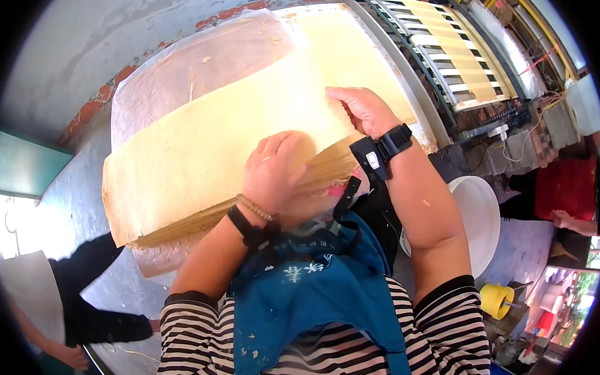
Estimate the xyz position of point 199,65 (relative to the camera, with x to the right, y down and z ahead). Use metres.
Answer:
(-0.334, -0.405, 0.529)

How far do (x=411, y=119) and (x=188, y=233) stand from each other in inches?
33.27

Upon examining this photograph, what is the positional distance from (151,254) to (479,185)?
1.257 m

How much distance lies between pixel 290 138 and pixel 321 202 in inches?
7.97

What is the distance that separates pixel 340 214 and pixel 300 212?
11.3cm

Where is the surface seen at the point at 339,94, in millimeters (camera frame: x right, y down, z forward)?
(69, -163, 331)

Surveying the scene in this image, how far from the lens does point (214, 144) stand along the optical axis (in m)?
0.408

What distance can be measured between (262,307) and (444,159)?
1.293 metres

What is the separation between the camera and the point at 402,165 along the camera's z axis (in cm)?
27.3

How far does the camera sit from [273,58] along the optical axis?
1.767 feet

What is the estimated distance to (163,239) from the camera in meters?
0.457

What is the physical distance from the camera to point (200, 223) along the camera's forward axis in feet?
1.498

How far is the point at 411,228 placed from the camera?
0.928ft

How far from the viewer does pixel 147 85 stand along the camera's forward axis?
52.3cm

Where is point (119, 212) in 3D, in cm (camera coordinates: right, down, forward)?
(-48.9, 6.6, 38.9)

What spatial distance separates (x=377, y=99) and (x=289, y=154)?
175 mm

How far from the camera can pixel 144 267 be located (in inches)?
18.58

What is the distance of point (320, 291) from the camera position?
8.98 inches
